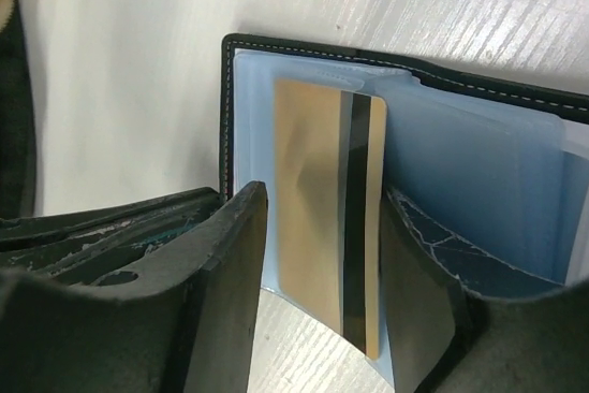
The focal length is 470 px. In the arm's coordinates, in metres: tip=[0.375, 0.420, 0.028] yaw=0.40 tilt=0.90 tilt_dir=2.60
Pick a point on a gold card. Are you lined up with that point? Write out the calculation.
Gold card: pixel (330, 119)
Where the gripper would land if lowered straight down: (318, 189)
Error right in the image ≈ 0.006 m
Error up in the image ≈ 0.022 m
Image right, in the arm's axes = (cos(yaw), sin(yaw)) = (cos(0.40), sin(0.40)) = (0.921, 0.389)
Image up, in the arm's axes = (-sin(yaw), cos(yaw)) = (-0.389, 0.921)
Move = error right × image right + error up × image up = 0.006 × (0.921, 0.389) + 0.022 × (-0.389, 0.921) = (-0.003, 0.023) m
New position = tip + move = (0.375, 0.420) + (-0.003, 0.023) = (0.372, 0.443) m
Distance to move = √((-0.003)² + 0.023²) = 0.023 m
Lined up (within 0.02 m)? 0.023 ≥ 0.02, so no
